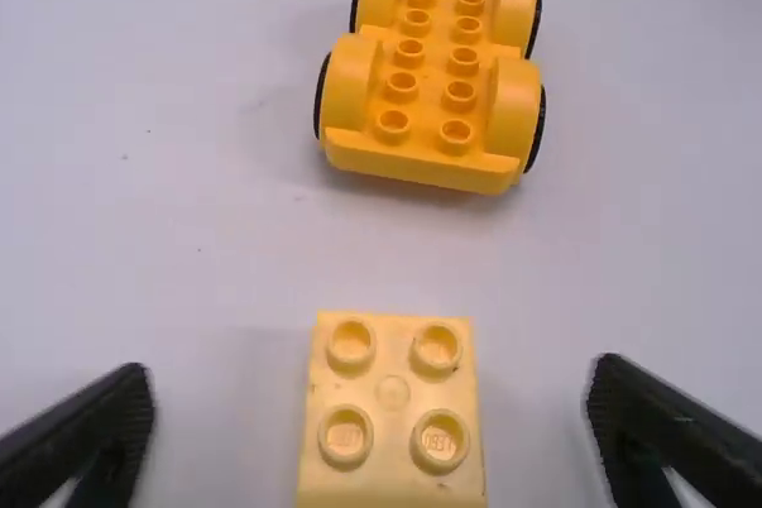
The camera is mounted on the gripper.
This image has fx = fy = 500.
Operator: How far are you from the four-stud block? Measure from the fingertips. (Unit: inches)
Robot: 0.3
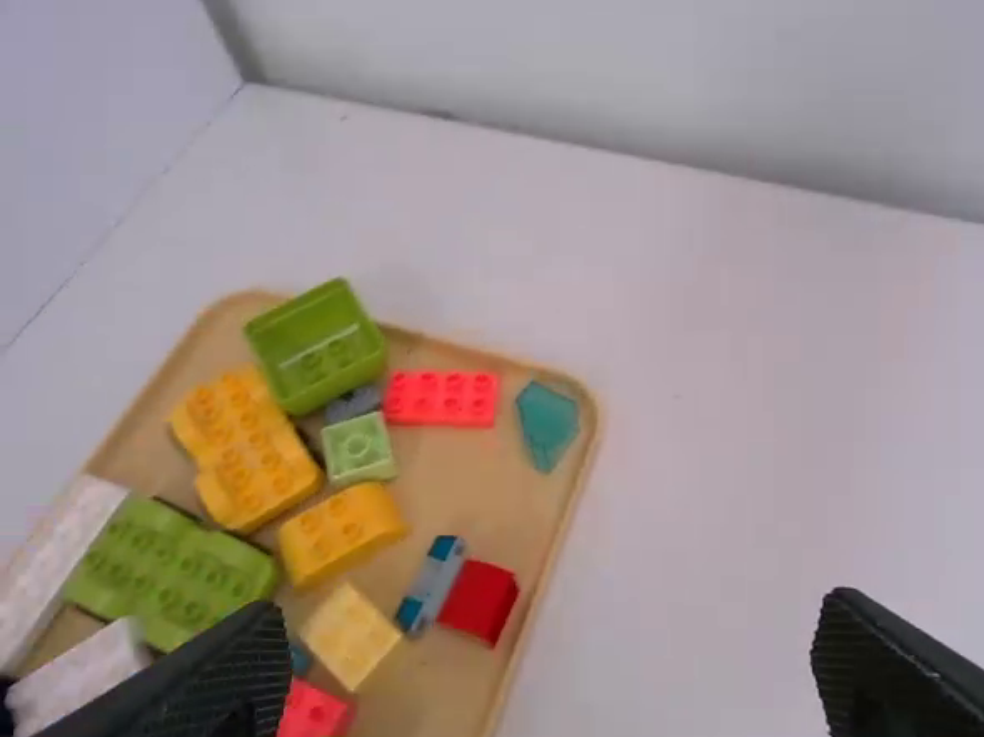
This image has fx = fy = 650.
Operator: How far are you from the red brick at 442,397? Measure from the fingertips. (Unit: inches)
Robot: 11.3
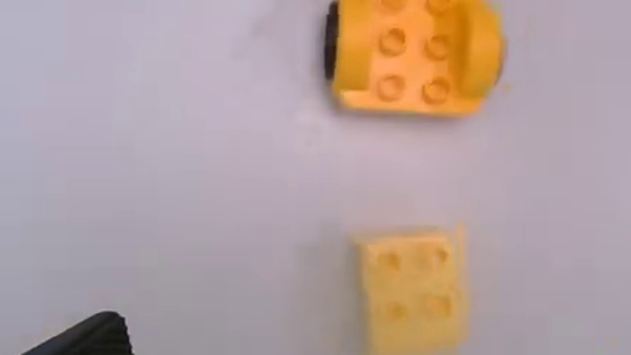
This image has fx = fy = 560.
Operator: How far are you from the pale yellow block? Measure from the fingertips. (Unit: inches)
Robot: 3.7
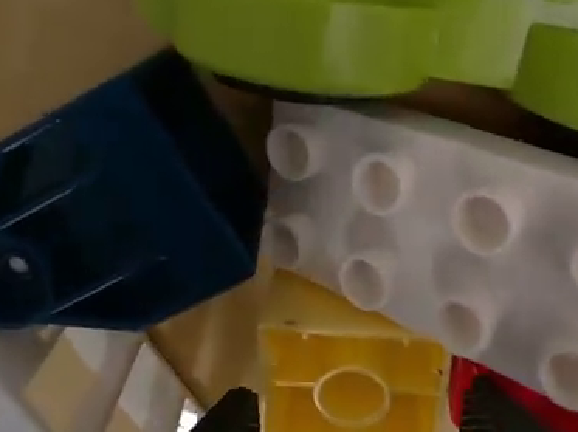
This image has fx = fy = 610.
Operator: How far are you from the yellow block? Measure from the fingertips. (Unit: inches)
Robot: 0.4
